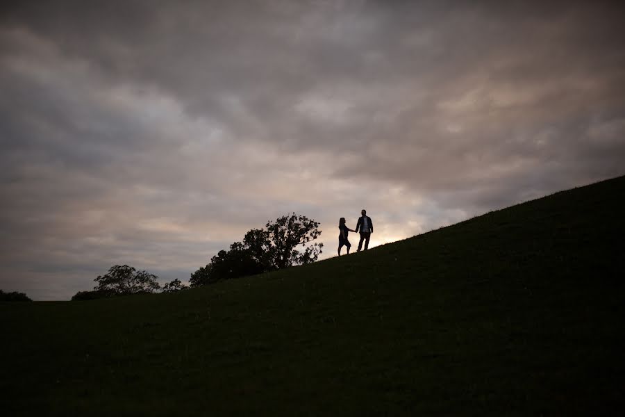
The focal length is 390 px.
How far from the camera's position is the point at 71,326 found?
2194 centimetres

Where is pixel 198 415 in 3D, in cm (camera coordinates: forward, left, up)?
(1120, 324, -590)

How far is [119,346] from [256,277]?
15.1 metres

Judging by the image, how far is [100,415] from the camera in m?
11.5

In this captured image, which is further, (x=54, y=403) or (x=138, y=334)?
(x=138, y=334)

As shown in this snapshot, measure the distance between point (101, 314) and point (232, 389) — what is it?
1580cm

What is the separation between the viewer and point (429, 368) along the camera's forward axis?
1323cm

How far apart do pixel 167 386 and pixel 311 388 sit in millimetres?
5206

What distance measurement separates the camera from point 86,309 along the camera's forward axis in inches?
1041

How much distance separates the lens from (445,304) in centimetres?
1895

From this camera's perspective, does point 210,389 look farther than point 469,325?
No

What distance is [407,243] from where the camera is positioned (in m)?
32.5

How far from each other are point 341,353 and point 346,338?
60.2 inches

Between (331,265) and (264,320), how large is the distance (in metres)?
10.6

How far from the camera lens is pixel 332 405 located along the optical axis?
11.4m

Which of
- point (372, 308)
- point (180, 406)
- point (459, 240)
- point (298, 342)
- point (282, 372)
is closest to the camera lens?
point (180, 406)

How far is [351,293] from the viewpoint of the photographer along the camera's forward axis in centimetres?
2275

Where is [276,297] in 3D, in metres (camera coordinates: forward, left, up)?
(24.00, 2.19, -5.47)

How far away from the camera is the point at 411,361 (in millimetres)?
13852

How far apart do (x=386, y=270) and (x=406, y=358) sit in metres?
12.0

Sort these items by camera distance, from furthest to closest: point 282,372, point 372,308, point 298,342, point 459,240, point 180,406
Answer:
point 459,240 > point 372,308 > point 298,342 > point 282,372 > point 180,406

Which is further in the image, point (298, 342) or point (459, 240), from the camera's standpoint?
point (459, 240)

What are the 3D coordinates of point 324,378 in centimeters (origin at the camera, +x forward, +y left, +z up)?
(1327, -41, -575)
